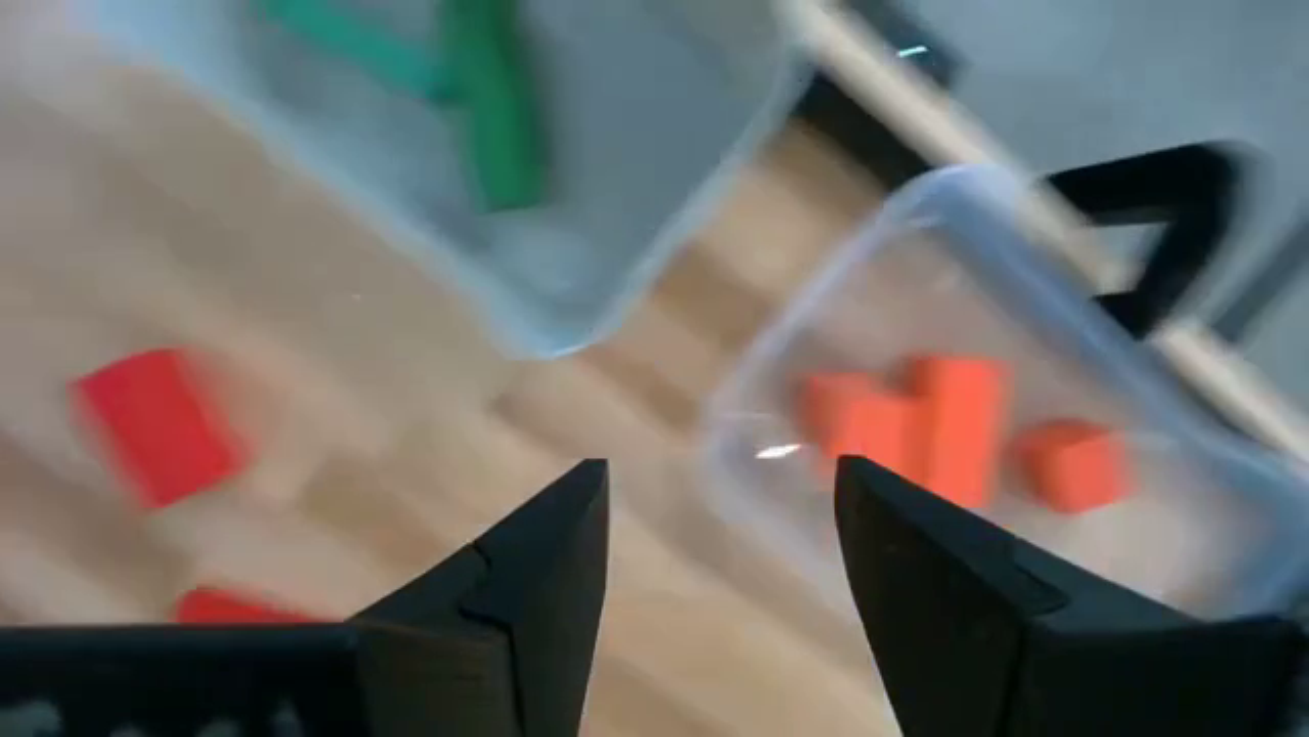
### If the image were rotated 180 degrees, which side of the red block seen at (156, 418) would the orange-red block seen at (1070, 451) be on, left or right?
Left

### If the orange-red block seen at (1070, 451) were pushed sideways toward the image's nearest edge, would it go left or right?
Right

